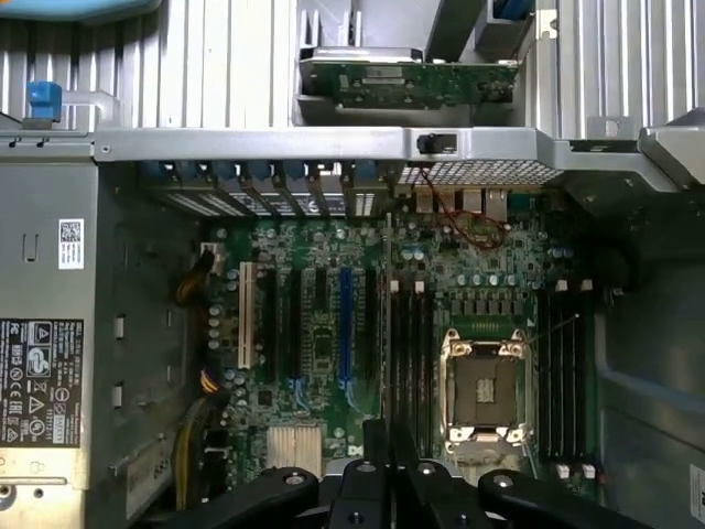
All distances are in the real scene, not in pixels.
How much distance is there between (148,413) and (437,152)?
0.238m

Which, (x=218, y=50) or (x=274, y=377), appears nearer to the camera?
(x=274, y=377)

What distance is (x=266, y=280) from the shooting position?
14.13 inches

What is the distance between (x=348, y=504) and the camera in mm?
89

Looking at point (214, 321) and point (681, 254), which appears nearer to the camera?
point (681, 254)

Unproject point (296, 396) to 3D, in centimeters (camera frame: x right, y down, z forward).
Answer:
(-4.4, 10.1, 34.6)

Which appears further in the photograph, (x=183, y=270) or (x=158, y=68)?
(x=158, y=68)

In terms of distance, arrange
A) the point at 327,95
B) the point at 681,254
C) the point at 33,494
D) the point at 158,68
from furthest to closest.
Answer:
1. the point at 158,68
2. the point at 327,95
3. the point at 681,254
4. the point at 33,494

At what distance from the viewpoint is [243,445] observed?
360 millimetres

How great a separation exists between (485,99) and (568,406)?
0.855ft

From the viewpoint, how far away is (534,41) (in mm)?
393

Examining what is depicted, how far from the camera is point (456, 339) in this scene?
0.358m

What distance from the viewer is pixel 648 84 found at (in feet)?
1.281

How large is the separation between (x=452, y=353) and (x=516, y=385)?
61 mm

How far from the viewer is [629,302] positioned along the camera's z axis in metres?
0.320

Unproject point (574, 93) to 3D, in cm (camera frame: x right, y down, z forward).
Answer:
(20.3, -16.1, 39.1)

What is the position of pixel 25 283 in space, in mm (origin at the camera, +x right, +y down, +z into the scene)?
(-166, 7, 218)

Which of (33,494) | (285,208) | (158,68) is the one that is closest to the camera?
(33,494)

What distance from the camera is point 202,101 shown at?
0.390 m

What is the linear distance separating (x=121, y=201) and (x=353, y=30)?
24.6 cm

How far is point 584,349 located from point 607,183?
0.508 feet

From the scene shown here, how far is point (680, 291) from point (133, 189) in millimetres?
336

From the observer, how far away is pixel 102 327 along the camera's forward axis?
22.6cm
